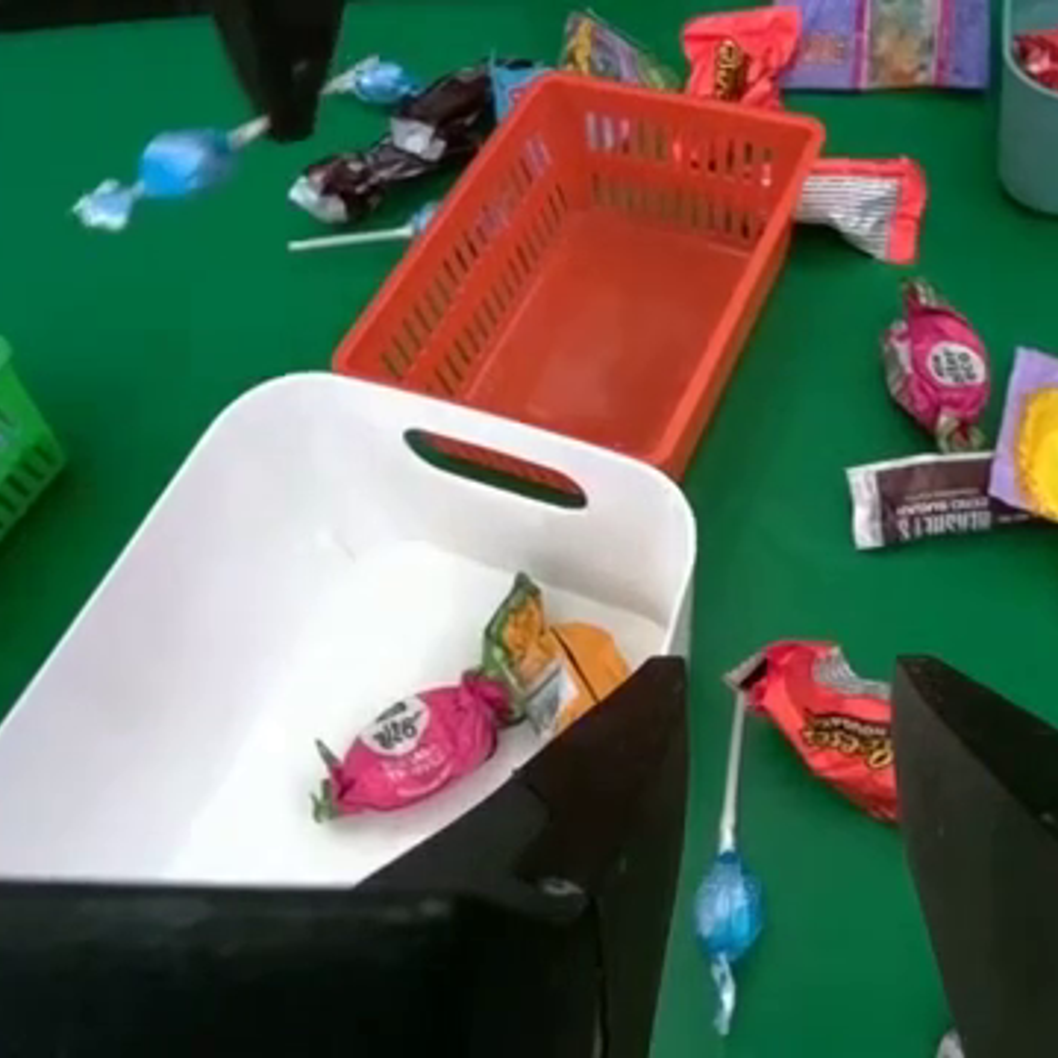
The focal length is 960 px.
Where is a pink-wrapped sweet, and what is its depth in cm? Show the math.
Position in the image: (430, 739)
Endpoints: (312, 799), (507, 702)
Size in pixels = √((507 − 312)² + (799 − 702)²) = 218 px
True size ≈ 6.1 cm
Depth = focal length × true size / size in pixels = 960 × 6.1 / 218 = 26.9 cm
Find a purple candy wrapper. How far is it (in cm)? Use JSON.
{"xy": [880, 60], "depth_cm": 41.5}
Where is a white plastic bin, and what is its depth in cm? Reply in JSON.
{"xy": [292, 603], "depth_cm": 29.7}
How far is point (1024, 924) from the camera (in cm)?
7.0
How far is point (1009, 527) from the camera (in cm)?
30.7
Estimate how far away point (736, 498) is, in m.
0.322
